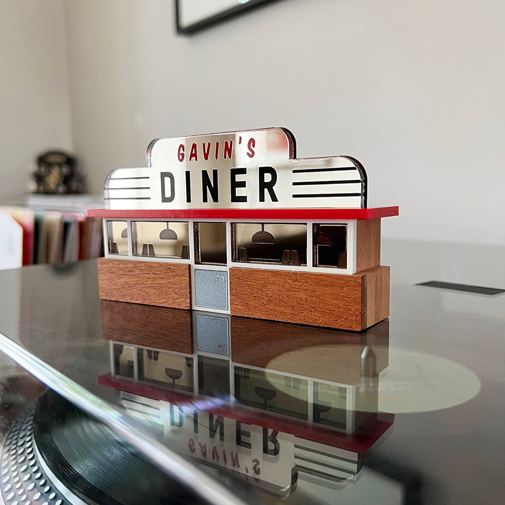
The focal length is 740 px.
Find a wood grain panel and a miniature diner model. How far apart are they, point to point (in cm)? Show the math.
Wood grain panel: at (310, 297), depth: about 32.5 cm
Miniature diner model: at (244, 232), depth: about 34.4 cm
Gap across the image: about 4.1 cm
Depth gap = 34.4 - 32.5 = 1.9 cm
Distance = sqrt(gap across the image^2 + depth gap^2) = sqrt(4.1^2 + 1.9^2) = 4.5 cm
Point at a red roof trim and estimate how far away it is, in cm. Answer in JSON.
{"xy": [247, 214], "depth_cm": 33.4}
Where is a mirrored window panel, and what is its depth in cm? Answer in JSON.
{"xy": [270, 243], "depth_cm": 34.0}
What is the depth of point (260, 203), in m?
0.344
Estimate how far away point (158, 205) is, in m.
0.371
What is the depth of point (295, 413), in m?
0.234
